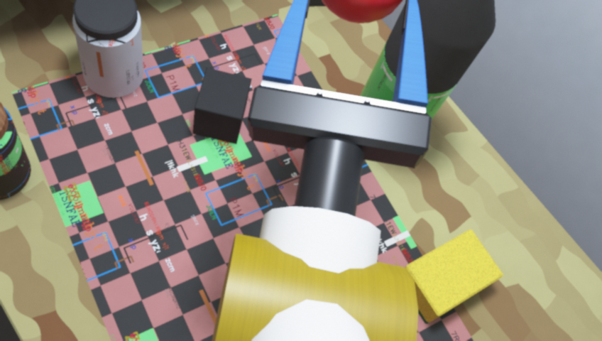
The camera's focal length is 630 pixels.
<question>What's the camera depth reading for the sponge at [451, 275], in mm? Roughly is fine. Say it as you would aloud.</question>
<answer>Six hundred ninety-six millimetres.</answer>
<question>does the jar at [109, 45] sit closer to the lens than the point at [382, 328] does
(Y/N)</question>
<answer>N.</answer>
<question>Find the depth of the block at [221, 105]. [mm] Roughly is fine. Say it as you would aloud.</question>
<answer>Seven hundred fifteen millimetres.</answer>
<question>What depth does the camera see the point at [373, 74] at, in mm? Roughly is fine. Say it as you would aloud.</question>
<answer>Seven hundred six millimetres.</answer>
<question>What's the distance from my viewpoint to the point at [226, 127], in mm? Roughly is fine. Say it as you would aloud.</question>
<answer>Seven hundred thirty-three millimetres.</answer>
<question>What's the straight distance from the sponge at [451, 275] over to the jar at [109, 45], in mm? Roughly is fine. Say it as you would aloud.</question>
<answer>Four hundred forty-three millimetres.</answer>
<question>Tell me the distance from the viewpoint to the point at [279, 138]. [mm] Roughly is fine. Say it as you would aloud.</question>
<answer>Four hundred fifty millimetres.</answer>
